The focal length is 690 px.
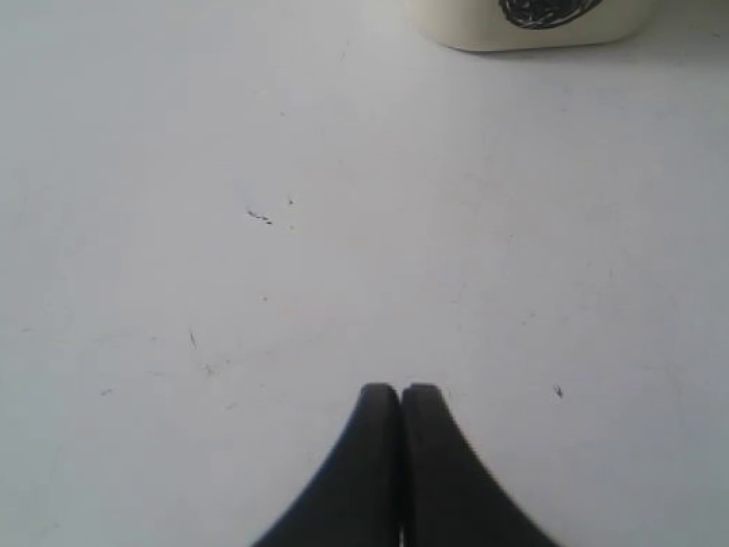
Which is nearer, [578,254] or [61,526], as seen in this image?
[61,526]

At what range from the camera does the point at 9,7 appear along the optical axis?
42.1 centimetres

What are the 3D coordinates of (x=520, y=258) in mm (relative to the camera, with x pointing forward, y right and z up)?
(295, 66, 6)

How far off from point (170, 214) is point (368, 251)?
3.47 inches

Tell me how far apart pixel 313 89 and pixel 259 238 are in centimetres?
11.5

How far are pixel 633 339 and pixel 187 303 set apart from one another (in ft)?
0.565

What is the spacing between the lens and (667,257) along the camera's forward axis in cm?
29.8

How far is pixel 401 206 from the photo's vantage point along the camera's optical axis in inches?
12.37

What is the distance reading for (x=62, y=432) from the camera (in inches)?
9.22

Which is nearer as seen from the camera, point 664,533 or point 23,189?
point 664,533

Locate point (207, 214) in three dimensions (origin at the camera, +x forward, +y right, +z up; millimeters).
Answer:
(307, -69, 26)

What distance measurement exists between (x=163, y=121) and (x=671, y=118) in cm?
26.6

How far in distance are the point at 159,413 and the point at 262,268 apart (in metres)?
0.072

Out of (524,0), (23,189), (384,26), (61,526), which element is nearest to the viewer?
(61,526)

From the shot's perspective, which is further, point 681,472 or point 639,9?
point 639,9

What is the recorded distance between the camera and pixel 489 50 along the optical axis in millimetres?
392

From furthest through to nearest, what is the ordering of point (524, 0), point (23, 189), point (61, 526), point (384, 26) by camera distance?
1. point (384, 26)
2. point (524, 0)
3. point (23, 189)
4. point (61, 526)

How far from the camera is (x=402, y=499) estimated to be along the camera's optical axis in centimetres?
9.4

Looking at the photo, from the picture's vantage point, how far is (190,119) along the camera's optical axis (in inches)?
13.92

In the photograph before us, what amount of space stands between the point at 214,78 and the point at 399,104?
0.334ft

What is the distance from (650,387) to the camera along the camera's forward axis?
252mm

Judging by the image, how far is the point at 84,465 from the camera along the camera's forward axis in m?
0.227

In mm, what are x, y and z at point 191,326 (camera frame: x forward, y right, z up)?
(265, -64, -20)
